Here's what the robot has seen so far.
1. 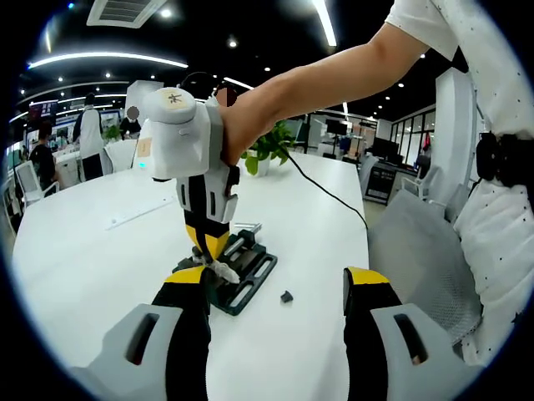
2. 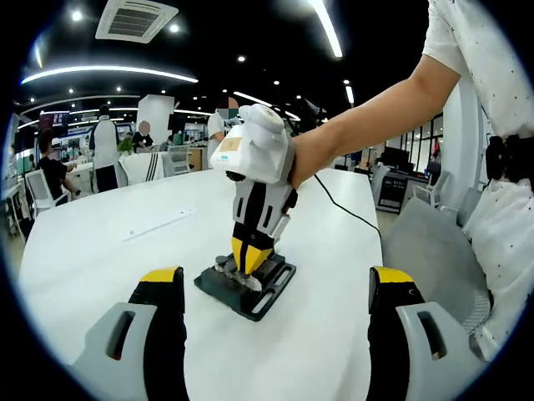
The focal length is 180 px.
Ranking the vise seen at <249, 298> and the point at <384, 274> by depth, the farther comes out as the vise seen at <249, 298>.
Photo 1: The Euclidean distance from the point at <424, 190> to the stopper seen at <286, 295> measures 2.46 meters.
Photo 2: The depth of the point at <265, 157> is 0.17 meters.
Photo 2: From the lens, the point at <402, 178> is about 2.36 meters away.
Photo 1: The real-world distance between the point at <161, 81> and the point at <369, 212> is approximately 6.49 meters.
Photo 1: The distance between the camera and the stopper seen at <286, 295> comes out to 0.23 meters.
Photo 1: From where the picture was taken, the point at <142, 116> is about 3.73 meters away.
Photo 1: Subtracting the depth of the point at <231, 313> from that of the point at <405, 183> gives 1.80 meters.
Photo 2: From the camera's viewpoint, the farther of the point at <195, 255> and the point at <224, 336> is the point at <195, 255>.
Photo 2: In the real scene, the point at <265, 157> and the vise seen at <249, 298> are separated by 0.20 meters, point to point.
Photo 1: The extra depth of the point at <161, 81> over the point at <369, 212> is 1.62 meters.
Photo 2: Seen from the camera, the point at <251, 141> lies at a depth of 0.16 meters.
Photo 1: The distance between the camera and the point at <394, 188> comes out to 2.48 meters.
